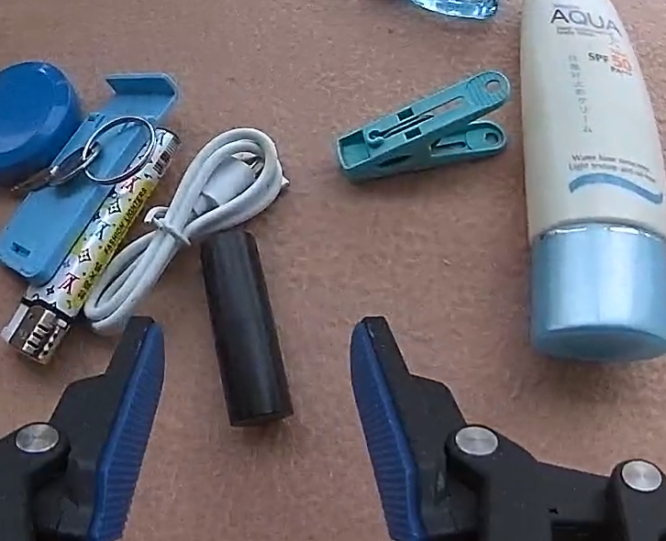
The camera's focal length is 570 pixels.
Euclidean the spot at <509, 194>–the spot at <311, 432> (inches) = 3.7
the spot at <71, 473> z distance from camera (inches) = 2.8
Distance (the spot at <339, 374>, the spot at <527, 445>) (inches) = 2.2
